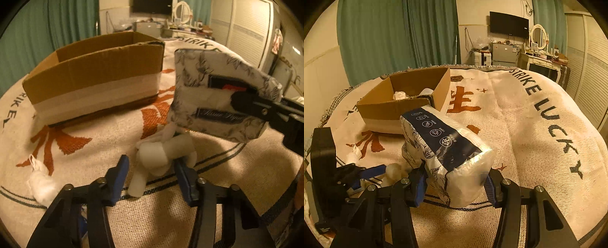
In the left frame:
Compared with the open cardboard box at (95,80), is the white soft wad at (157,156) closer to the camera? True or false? true
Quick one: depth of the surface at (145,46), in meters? 0.123 m
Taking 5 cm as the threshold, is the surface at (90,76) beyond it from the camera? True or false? true
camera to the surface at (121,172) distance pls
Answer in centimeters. 9.0 cm
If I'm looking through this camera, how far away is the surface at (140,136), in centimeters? 15.6 cm
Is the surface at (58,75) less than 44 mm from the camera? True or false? false
